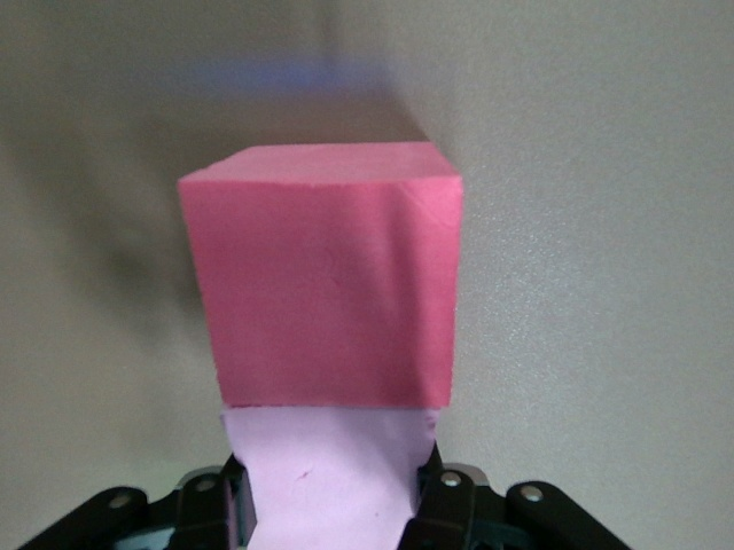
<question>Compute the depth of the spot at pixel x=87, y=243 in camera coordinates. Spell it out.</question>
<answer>Sixteen centimetres.</answer>
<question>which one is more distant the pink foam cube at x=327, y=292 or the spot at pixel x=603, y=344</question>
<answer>The spot at pixel x=603, y=344.</answer>
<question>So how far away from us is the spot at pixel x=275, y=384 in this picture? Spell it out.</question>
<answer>Eleven centimetres.</answer>
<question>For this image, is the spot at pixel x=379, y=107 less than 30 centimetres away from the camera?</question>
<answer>Yep.</answer>
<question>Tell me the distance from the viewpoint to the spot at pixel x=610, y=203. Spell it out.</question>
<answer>Fifteen centimetres.</answer>
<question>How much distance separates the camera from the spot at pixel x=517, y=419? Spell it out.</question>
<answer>Nineteen centimetres.</answer>
